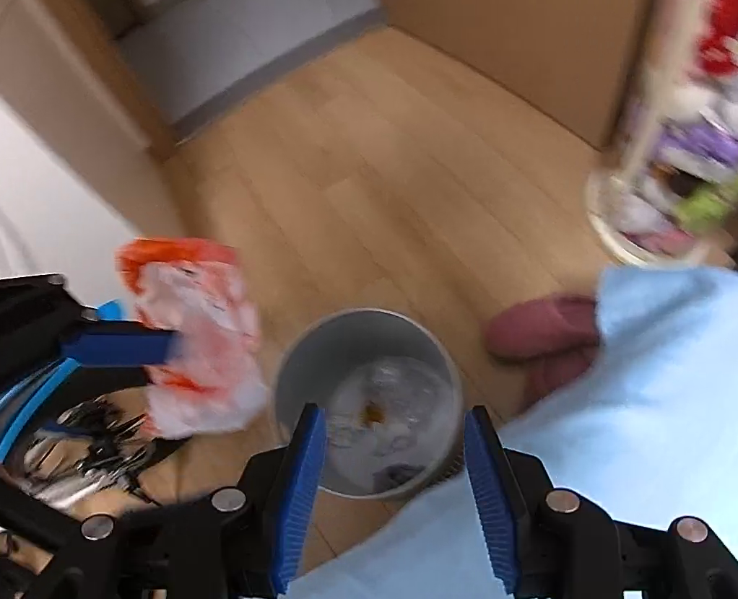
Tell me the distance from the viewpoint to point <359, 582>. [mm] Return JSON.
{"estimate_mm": 249}

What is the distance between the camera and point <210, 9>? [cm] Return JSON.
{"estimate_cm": 156.5}

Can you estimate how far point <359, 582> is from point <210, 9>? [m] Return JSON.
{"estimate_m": 2.093}

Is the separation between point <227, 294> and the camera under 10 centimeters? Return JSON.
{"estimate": false}

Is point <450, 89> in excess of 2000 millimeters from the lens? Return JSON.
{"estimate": false}

